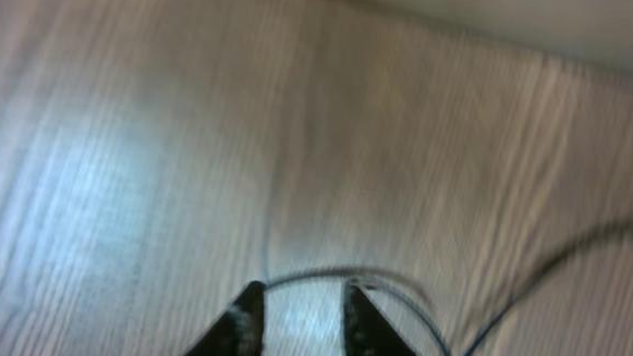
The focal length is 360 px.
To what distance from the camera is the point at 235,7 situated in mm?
236

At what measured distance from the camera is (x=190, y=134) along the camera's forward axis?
0.236 m

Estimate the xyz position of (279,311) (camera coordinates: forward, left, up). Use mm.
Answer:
(237, 25, -90)

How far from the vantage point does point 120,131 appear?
235 mm

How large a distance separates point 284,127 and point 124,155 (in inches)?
4.32

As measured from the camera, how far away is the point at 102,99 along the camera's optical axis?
0.769 feet

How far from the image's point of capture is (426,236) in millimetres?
239

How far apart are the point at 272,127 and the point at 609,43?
9.20 inches

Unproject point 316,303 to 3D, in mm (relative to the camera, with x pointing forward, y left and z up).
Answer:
(237, 0, -84)

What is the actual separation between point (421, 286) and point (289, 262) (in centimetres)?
9.0

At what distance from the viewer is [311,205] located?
0.779ft

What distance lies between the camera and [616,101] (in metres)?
0.241

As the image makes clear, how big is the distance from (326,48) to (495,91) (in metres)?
0.118

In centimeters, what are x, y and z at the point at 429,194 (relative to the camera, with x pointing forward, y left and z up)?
(23.9, -7.6, -1.1)

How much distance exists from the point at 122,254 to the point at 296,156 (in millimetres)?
135

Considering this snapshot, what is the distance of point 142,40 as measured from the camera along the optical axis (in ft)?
0.770

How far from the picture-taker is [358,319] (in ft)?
0.238

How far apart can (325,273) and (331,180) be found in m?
0.063
